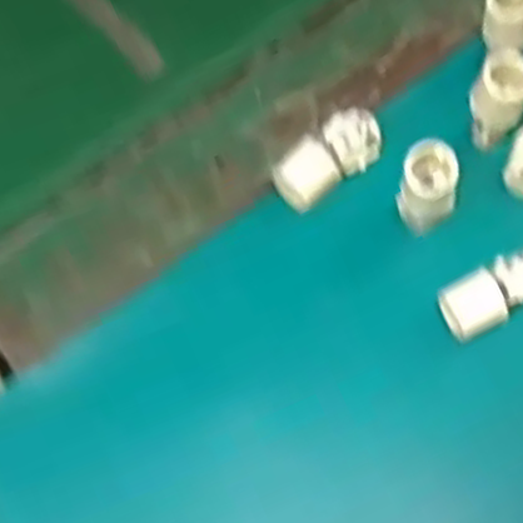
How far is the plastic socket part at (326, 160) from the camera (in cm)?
35.8
